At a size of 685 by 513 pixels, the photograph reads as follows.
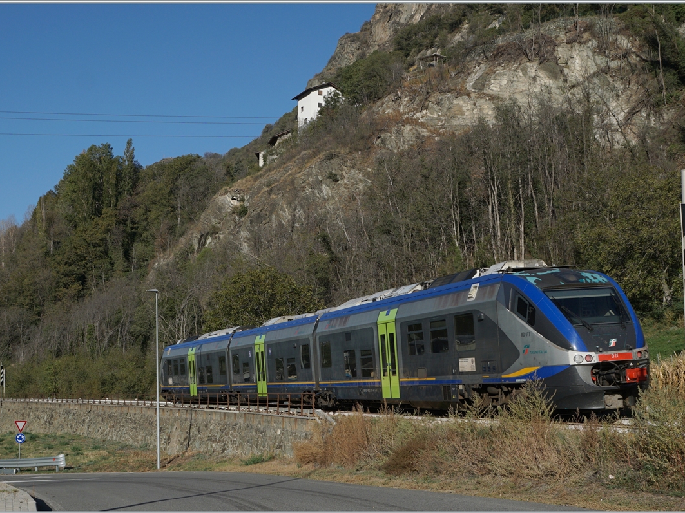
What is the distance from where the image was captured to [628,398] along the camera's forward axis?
14.1 meters

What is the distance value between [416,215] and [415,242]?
2150 millimetres

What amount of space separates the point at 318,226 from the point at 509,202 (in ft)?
69.0

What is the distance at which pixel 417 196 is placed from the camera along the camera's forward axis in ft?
194

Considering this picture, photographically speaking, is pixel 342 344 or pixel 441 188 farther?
pixel 441 188

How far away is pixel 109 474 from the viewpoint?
1159 inches

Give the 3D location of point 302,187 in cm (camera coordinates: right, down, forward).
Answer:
(-446, -768, 7831)

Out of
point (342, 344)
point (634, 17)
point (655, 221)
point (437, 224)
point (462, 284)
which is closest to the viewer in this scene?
point (462, 284)

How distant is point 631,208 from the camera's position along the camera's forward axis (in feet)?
119

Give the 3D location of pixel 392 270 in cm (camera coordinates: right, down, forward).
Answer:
(403, 109, 5659)

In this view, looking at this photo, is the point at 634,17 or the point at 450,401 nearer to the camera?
the point at 450,401

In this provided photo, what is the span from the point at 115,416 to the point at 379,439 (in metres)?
37.3

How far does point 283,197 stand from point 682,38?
142 ft

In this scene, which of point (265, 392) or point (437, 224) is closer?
point (265, 392)

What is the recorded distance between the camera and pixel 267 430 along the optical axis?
24.9 m

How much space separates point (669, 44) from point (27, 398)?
74378 millimetres

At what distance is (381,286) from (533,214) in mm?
13290

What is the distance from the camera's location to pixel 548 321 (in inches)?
567

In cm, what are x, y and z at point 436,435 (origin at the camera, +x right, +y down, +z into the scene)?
(192, 365, 1440)

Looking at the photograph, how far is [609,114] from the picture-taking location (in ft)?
221

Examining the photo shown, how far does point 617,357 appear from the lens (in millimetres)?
13973

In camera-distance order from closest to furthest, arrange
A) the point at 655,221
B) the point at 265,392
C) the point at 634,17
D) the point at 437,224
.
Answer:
the point at 265,392 < the point at 655,221 < the point at 437,224 < the point at 634,17

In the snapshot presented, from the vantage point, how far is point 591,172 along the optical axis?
1713 inches
